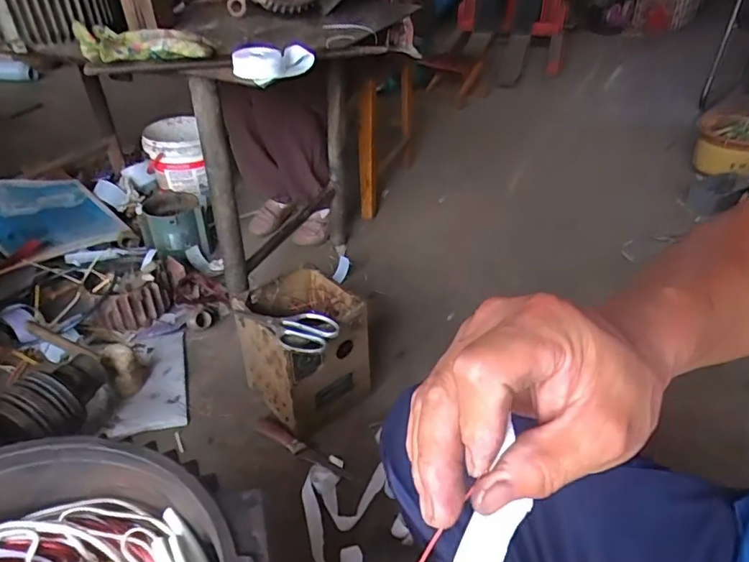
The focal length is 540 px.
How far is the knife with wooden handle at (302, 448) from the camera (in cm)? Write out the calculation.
Edge pixels: (258, 419), (349, 478)
True size ≈ 20.5 cm
Apparent size = √((349 − 258)² + (478 − 419)²) = 108 px
Depth = focal length × true size / apparent size = 540 × 20.5 / 108 = 102.5 cm
